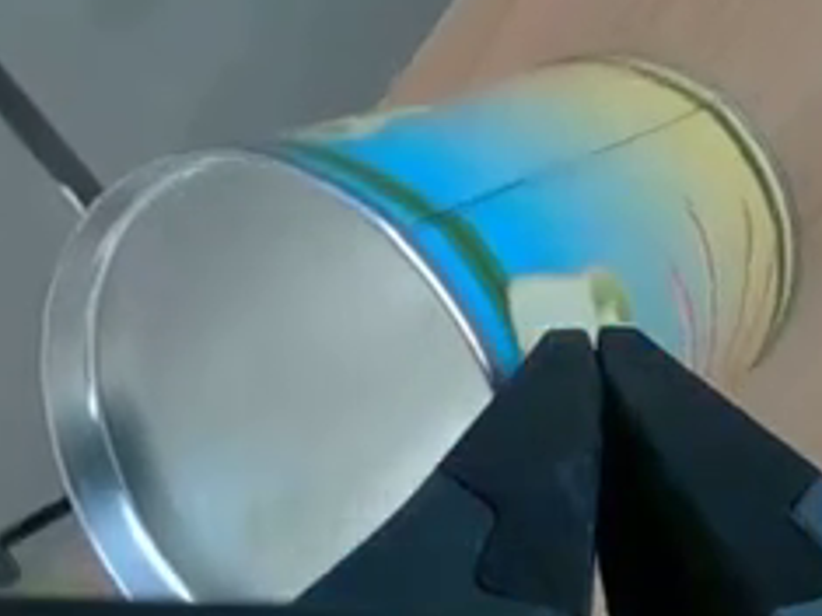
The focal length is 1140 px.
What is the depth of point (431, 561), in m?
0.06
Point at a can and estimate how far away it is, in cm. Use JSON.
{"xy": [316, 278], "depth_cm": 13.3}
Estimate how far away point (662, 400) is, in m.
0.09
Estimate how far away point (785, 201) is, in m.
0.19
